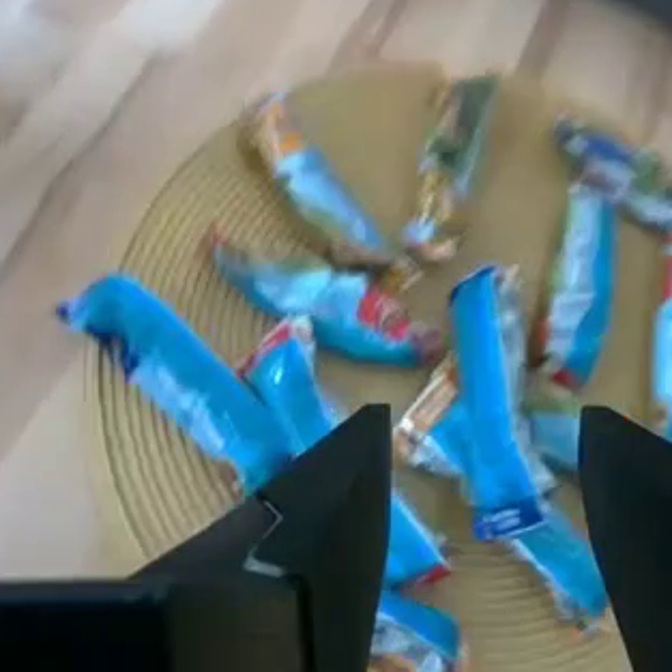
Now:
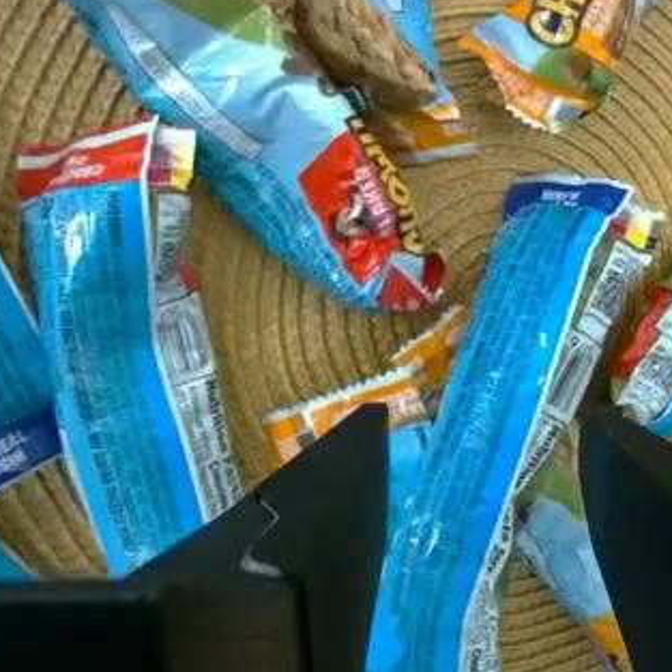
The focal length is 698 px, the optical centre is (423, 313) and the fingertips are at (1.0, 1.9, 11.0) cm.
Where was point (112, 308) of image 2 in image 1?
[300, 396]
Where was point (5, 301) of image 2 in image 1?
[258, 411]
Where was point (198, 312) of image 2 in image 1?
[336, 391]
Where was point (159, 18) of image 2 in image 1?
[276, 276]
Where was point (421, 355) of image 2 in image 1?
[445, 371]
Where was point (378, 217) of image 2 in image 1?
[396, 310]
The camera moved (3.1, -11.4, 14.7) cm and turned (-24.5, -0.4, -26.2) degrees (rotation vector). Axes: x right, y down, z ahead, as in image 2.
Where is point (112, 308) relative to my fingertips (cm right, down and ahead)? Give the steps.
Match in image 1: (300, 396)
Lens distortion: small
With the camera's turn undone = (300, 396) rotated by (24.5, 0.4, 26.2) degrees = (343, 33)
Disparity in y = 33 - 308 = -275 px
Pixels from centre = 33 - 313 = -280 px
Depth = (focal length · move down - pixels from centre · move ahead) / disparity = (698 · (-11.4) - (-280) · 14.7) / (-275) = (-7957.2 - (-4116)) / (-275) = -3841.2 / (-275) = 14.0 cm
Right of the camera = (x - centre x) · depth / focal length = (112 - 423) · 14.0 / 698 = -6.2 cm
Down from the camera = (y - centre y) · depth / focal length = (308 - 313) · 14.0 / 698 = -0.1 cm
Offset = (right, down, depth) - fingertips = (-6.2, -0.1, 14.0) - (1.0, 1.9, 11.0) = (-7.2, -2.0, 3.0) cm
Between the fingers? no
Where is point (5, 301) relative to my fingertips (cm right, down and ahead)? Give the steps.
Match in image 1: (258, 411)
Lens distortion: small
With the camera's turn undone = (258, 411) rotated by (24.5, 0.4, 26.2) degrees = (297, 28)
Disparity in x = 297 - 5 = 292 px
Pixels from centre = 297 - 423 = -126 px
Depth = (focal length · move right - pixels from centre · move ahead) / disparity = (698 · 3.1 - (-126) · 14.7) / 292 = (2163.8 - (-1852.2)) / 292 = 4016 / 292 = 13.8 cm
Right of the camera = (x - centre x) · depth / focal length = (5 - 423) · 13.8 / 698 = -8.3 cm
Down from the camera = (y - centre y) · depth / focal length = (301 - 313) · 13.8 / 698 = -0.2 cm
Offset = (right, down, depth) - fingertips = (-8.3, -0.2, 13.8) - (1.0, 1.9, 11.0) = (-9.3, -2.1, 2.8) cm
Between the fingers? no
